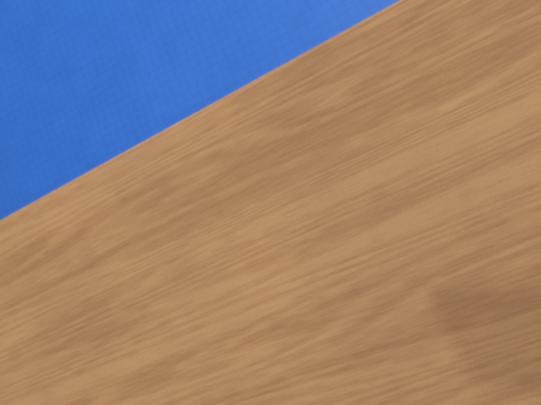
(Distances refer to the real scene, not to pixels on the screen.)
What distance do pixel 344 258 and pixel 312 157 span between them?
4.0 centimetres

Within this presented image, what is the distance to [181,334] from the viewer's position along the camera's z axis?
251 millimetres

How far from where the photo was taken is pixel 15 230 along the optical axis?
0.957 ft

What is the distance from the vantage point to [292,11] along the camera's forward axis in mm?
969

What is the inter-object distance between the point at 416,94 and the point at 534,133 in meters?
0.042

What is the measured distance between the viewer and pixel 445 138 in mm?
217

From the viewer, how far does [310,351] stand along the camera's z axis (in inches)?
9.02

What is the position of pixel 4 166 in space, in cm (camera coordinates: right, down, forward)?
(-50.7, -6.9, 117.8)

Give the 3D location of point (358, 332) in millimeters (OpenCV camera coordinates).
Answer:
(32, 47, 223)

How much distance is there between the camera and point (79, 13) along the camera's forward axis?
1139 mm

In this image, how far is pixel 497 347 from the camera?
204 mm

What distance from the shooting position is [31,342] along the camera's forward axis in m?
0.282

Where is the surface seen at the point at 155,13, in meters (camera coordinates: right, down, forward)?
(-0.197, -0.325, 1.071)

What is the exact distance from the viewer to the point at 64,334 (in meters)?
0.275
